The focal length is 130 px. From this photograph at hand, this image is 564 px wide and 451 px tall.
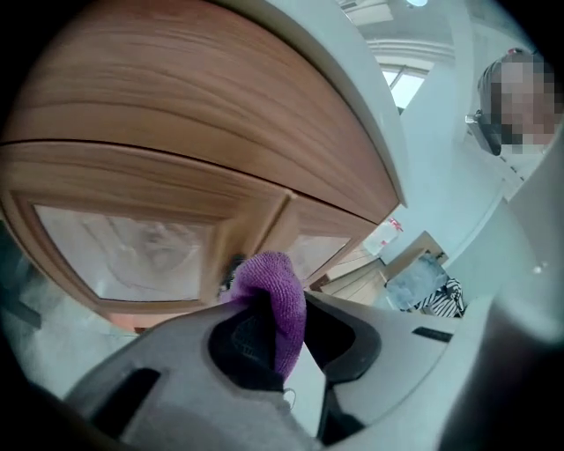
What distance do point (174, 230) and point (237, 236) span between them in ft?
0.162

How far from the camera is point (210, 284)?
152 mm

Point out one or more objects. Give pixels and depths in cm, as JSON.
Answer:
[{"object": "cloth", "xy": [277, 290], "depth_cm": 6.7}, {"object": "sink cabinet", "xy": [204, 158], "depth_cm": 5.7}]

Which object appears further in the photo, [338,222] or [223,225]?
[338,222]

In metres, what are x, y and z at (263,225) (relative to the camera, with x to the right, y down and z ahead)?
(-0.019, -0.001, 0.114)

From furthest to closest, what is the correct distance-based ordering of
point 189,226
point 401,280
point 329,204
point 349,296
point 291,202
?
1. point 401,280
2. point 349,296
3. point 329,204
4. point 291,202
5. point 189,226

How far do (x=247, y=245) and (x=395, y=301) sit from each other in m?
2.416

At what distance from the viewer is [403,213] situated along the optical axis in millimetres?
1914

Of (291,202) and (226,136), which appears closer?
(226,136)

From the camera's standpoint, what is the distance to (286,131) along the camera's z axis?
64 millimetres

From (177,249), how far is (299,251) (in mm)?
151

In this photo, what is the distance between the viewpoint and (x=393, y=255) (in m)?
2.007

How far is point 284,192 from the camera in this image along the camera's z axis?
0.097 m

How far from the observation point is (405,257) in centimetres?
173.6

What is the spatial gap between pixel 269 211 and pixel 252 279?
0.176 ft

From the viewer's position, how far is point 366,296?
1100mm

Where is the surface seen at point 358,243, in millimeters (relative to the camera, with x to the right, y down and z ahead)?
(174, 41, 298)

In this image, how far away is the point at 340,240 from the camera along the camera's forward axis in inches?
9.51
